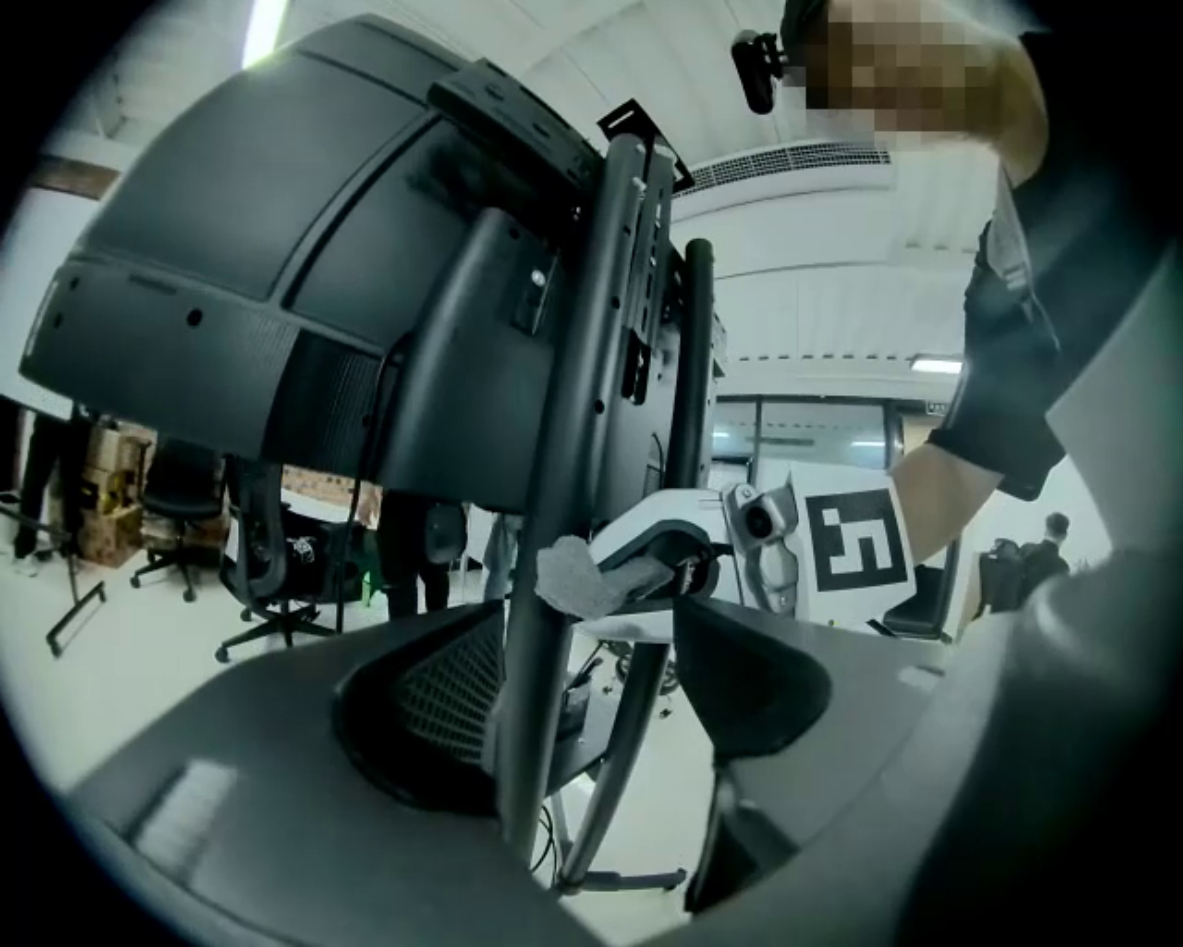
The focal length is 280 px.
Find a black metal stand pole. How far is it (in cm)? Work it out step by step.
Location: (568, 459)
Edges: (531, 489), (591, 500)
Size in the image = √((591 − 531)² + (500 − 489)²) = 61 px
Physical size ≈ 4.2 cm
Distance from the camera = focal length × physical size / size in the image = 280 × 4.2 / 61 = 19.3 cm
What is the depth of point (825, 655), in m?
0.04
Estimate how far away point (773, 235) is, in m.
1.16
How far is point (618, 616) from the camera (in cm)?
14.4
